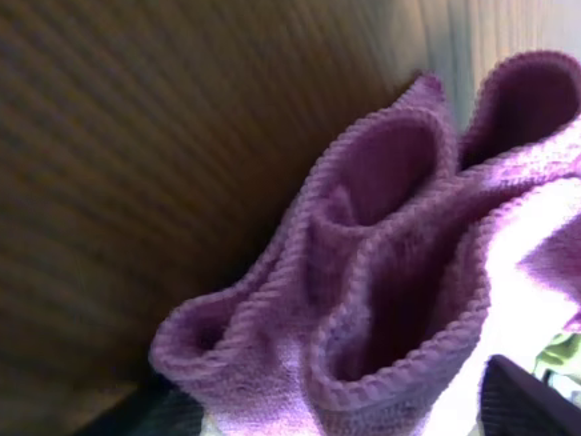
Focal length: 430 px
### What's the distance between point (572, 220) and point (212, 279)?
A) 80 mm
B) 25 mm
C) 142 mm
D) 44 mm
A)

### Less than 45 mm between the lens and point (393, 270)?
A) Yes
B) No
B)

### From the camera, how far is point (572, 220)?
A) 49 mm
B) 89 mm
B)

